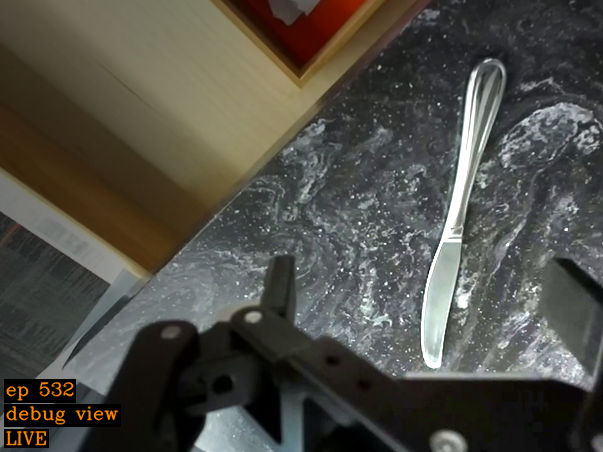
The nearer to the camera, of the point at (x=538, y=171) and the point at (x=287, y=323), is the point at (x=287, y=323).
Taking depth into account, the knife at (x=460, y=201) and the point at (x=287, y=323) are 21.1 centimetres apart.
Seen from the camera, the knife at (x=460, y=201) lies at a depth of 29.1 centimetres.
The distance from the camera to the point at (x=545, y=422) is 8.1 centimetres.
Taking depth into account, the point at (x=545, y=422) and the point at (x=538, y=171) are 24.7 centimetres apart.
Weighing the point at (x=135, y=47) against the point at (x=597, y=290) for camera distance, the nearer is the point at (x=597, y=290).
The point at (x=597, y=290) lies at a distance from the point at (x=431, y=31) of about 18.1 centimetres.
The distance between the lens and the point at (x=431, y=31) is 25.4 centimetres.
